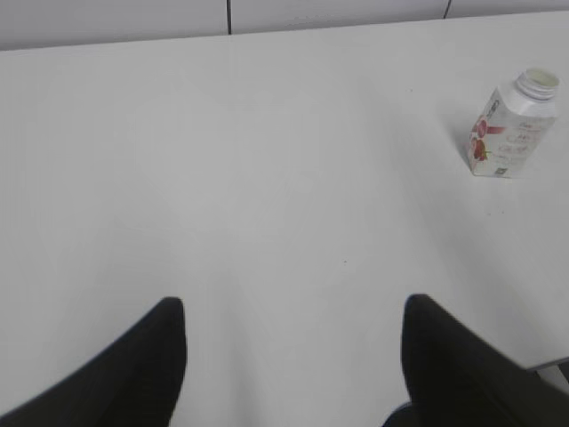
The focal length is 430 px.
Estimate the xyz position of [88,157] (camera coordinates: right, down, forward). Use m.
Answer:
(-0.203, -0.045, 0.450)

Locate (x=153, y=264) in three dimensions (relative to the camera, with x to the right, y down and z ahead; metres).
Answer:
(-0.114, 0.054, 0.372)

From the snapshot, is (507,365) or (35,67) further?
(35,67)

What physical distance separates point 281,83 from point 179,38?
0.171 metres

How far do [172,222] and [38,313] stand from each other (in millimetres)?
125

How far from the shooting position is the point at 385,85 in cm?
55.4

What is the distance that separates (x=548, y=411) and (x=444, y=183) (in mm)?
403

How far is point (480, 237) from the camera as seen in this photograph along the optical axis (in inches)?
15.98

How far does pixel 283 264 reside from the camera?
14.88 inches

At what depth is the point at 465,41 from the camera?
62.4 cm

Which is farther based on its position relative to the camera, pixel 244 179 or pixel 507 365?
pixel 244 179

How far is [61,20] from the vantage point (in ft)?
1.906

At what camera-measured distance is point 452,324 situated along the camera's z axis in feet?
0.323

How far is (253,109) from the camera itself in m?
0.513

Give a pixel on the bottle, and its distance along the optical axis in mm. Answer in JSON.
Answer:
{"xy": [513, 126], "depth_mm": 399}

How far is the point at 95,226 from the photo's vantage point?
15.54 inches

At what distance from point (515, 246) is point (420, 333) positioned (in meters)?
0.348

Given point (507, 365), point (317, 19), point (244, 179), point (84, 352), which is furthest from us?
point (317, 19)
